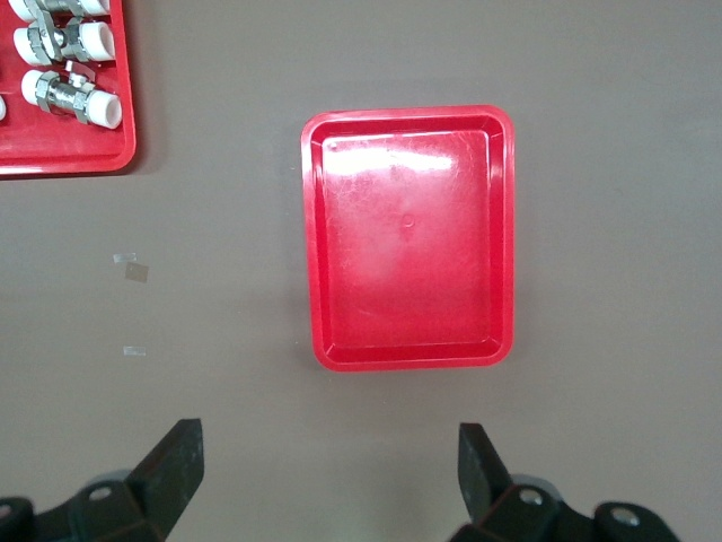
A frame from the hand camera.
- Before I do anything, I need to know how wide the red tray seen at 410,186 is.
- About 262mm, judging by the image.
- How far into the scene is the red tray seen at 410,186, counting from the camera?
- I'd estimate 574mm.
